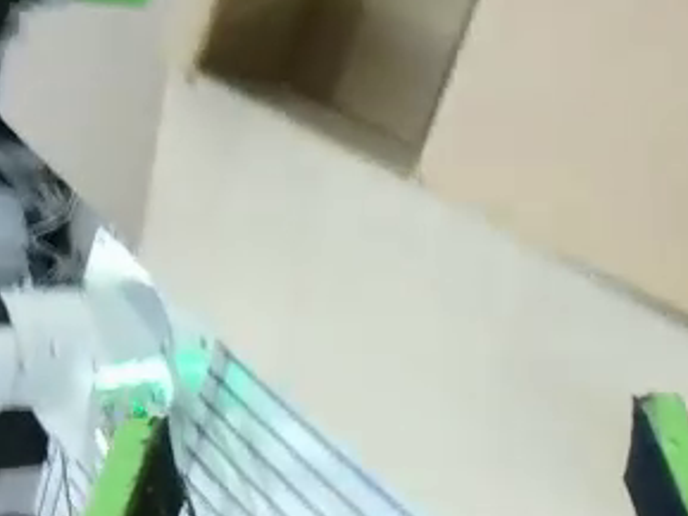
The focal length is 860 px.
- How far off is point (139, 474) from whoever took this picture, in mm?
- 127 mm
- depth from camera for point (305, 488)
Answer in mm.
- 727 mm
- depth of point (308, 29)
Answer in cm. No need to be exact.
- 53 cm
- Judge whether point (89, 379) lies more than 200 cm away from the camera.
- nope
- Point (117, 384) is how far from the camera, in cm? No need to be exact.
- 79 cm
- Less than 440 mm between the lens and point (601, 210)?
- yep
